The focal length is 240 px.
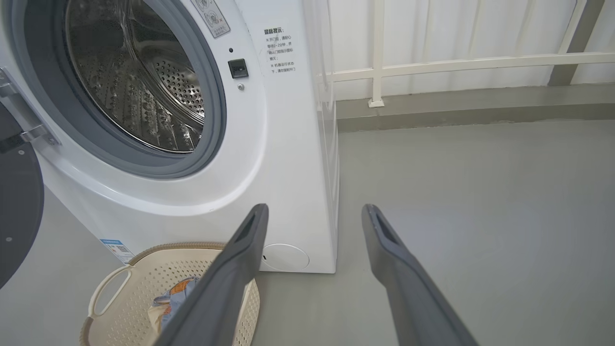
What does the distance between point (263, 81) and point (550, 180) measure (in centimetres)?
86.6

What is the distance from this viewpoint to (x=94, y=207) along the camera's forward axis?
477 mm

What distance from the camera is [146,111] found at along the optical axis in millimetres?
503

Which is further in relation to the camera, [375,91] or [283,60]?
[375,91]

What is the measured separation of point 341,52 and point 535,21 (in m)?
0.735

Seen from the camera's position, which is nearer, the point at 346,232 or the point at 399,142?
the point at 346,232

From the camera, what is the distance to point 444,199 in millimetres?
677

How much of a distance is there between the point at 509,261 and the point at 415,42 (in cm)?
85.0

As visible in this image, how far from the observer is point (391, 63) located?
1008 millimetres

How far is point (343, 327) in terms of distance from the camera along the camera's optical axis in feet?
1.455

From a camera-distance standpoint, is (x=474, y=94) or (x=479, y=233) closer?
(x=479, y=233)

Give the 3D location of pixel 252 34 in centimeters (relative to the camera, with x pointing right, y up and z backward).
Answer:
(-6.1, 15.2, -25.5)

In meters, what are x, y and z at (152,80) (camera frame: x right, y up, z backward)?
(-0.365, 0.220, -0.543)

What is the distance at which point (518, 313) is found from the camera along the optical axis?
1.352 feet

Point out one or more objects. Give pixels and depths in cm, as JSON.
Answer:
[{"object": "white railing", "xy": [432, 67], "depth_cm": 97.4}]

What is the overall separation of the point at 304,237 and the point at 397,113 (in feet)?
2.625

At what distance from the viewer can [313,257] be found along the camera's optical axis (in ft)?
1.587

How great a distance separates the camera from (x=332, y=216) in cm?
44.5
